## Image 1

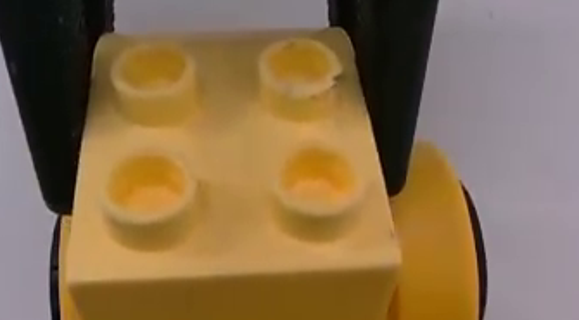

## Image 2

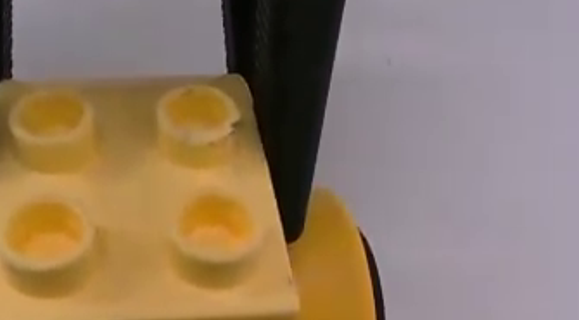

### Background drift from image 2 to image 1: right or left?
Right.

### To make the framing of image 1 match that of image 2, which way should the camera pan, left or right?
Right.

